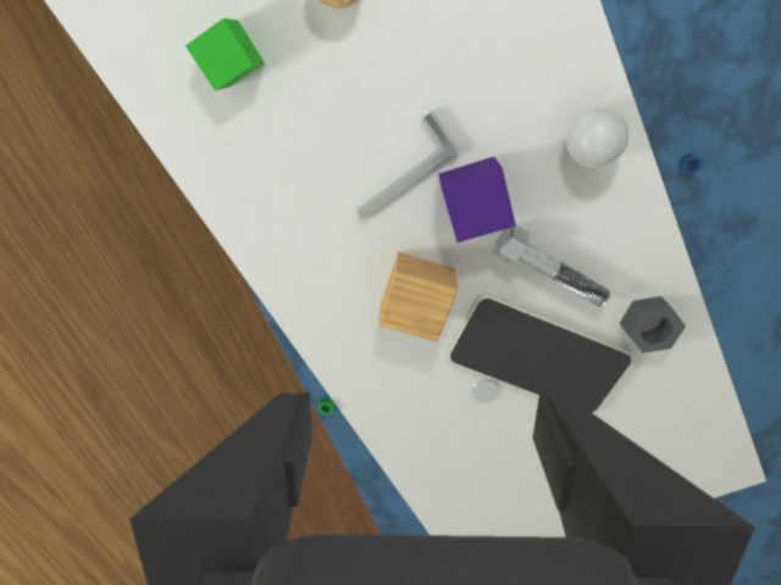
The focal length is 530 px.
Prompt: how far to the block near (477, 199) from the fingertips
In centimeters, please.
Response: 22.6

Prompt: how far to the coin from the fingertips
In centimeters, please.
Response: 32.4

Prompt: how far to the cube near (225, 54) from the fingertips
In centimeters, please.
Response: 28.2

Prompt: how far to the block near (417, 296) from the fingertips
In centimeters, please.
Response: 23.3

